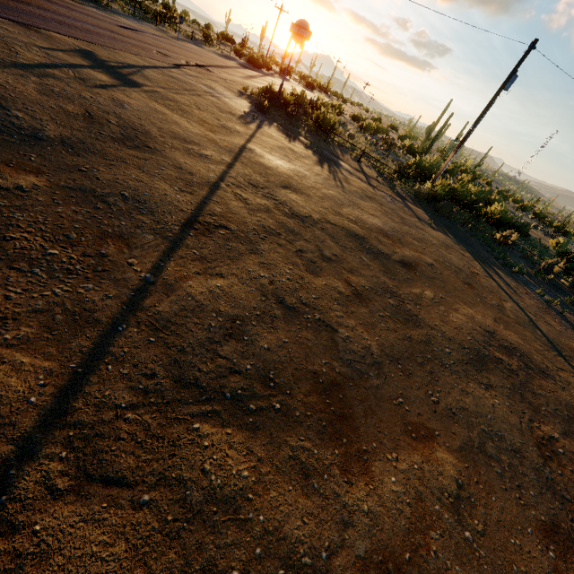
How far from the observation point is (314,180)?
10438 mm

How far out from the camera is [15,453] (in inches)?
84.8

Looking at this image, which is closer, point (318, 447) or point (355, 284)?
point (318, 447)

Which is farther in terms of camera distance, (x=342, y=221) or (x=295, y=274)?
(x=342, y=221)

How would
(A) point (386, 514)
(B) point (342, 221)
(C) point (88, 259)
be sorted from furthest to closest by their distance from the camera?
(B) point (342, 221)
(C) point (88, 259)
(A) point (386, 514)

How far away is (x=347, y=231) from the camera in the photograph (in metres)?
8.12

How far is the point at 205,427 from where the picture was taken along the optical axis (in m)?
2.85

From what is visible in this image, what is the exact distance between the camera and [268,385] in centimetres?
352

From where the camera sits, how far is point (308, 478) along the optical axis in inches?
115

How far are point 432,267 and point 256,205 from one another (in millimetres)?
5984

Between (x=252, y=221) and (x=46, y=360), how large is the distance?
14.6 ft

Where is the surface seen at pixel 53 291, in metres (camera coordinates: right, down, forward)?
(-2.62, 0.06, 3.22)

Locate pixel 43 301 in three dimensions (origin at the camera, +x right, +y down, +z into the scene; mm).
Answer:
(-2627, 160, 3096)

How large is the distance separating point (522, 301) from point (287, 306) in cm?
1057

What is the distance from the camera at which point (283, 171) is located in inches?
378

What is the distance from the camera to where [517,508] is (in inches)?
146

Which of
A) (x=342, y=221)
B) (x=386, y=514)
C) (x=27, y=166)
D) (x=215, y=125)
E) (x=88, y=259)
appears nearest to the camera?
(x=386, y=514)

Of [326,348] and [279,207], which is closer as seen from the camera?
[326,348]

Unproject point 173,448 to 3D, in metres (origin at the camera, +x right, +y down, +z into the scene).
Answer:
(-1.03, 1.47, 2.60)

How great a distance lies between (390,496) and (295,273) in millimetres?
3627

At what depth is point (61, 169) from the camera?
16.0 feet

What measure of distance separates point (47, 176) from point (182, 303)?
3.22m

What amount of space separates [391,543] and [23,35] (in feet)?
47.9
